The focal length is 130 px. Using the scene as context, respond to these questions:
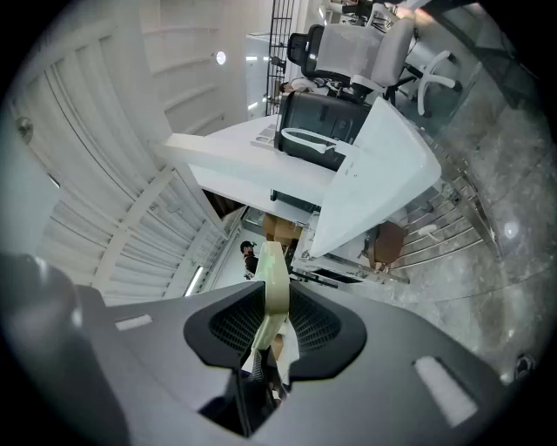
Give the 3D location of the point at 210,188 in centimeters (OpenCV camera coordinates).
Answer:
(-112.8, -48.5, 198.9)

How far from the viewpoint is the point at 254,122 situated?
111.89 inches

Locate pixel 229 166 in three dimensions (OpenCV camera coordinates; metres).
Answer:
(-0.423, -0.437, 1.041)

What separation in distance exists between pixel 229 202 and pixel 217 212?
15.32 inches

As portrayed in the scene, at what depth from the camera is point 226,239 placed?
3.700 metres

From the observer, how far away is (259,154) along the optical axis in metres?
1.009

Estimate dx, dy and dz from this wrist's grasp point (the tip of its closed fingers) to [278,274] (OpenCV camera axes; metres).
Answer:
(0.006, -0.004, 0.001)

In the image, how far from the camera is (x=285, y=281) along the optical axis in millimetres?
104

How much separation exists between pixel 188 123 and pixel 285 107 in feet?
15.580

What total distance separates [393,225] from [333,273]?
60.9 centimetres

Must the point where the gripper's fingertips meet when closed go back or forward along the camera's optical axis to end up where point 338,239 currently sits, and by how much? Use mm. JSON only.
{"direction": "forward", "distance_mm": 338}

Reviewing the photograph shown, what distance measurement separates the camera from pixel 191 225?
8.005ft

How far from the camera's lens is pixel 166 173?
1.411 m

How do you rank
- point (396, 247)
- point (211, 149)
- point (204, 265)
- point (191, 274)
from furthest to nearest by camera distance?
point (204, 265) → point (191, 274) → point (211, 149) → point (396, 247)

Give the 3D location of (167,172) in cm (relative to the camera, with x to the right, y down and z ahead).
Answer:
(-151.3, -62.6, 141.8)

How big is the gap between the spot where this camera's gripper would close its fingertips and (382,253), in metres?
0.833

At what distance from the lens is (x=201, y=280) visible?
351.6 centimetres

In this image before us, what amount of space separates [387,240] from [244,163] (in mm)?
1105

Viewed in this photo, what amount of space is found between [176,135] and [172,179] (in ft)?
2.185

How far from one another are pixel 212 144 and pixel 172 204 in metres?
1.440

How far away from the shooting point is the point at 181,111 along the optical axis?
115.82 inches

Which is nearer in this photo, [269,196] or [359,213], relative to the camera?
[359,213]

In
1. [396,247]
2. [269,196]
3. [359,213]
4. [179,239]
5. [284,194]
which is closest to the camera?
[359,213]

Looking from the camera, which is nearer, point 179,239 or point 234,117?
point 179,239

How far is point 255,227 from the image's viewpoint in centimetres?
278.1

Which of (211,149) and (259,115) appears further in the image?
(259,115)

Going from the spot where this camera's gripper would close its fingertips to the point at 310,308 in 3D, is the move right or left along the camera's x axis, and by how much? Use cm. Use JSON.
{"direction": "right", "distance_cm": 2.8}
